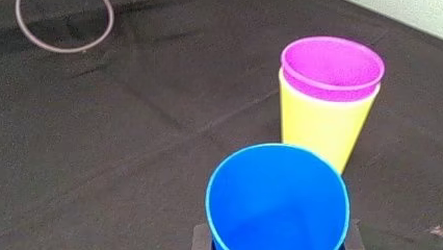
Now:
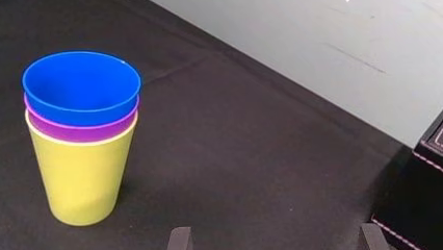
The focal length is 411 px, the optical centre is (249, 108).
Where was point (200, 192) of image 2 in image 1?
[418, 162]
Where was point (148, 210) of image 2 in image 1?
[373, 177]
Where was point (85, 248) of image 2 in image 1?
hidden
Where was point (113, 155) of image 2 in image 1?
[361, 117]
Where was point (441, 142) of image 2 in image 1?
out of view
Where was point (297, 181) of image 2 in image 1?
out of view
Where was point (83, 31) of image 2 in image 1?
[265, 19]
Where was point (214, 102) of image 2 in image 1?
[407, 77]
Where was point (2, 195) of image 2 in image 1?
hidden
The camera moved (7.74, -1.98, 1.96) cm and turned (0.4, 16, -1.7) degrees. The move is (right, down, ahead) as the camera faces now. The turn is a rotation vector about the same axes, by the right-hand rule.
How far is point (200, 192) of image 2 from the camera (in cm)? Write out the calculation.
In image 1: (418, 162)
Lens distortion: small
Corrected for the turn = (418, 162) rotated by (-0.4, -16, 1.7) degrees = (293, 164)
Shift in x = 293 - 200 = 93 px
Pixels from centre = 293 - 249 = 44 px
Depth = (focal length * move right - pixels from centre * move ahead) / shift = (411 * 7.74 - 44 * 1.96) / 93 = (3181.14 - 86.24) / 93 = 3094.9 / 93 = 33.3 cm
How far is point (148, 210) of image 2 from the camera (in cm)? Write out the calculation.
In image 1: (373, 177)
Lens distortion: small
Corrected for the turn = (373, 177) rotated by (-0.4, -16, 1.7) degrees = (253, 179)
Shift in x = 253 - 148 = 105 px
Pixels from centre = 253 - 249 = 4 px
Depth = (focal length * move right - pixels from centre * move ahead) / shift = (411 * 7.74 - 4 * 1.96) / 105 = (3181.14 - 7.84) / 105 = 3173.3 / 105 = 30.2 cm
